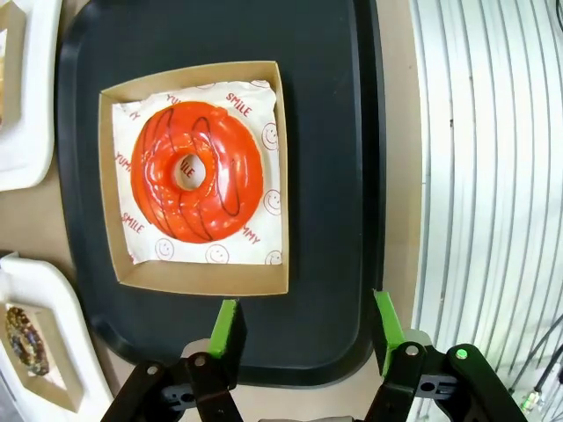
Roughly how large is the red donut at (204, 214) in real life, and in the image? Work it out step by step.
True size ~ 9.5 cm
Edges: (197, 102), (197, 243)
Size in pixels = 243 - 102 = 141 px
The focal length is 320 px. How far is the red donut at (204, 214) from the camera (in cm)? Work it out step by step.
Distance from the camera = focal length * true size / size in pixels = 320 * 9.5 / 141 = 21.6 cm
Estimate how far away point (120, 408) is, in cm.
7.6
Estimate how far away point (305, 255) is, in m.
0.234
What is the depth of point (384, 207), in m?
0.208
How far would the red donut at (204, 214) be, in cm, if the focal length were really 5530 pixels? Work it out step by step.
Distance from the camera = focal length * true size / size in pixels = 5530 * 9.5 / 141 = 372.6 cm
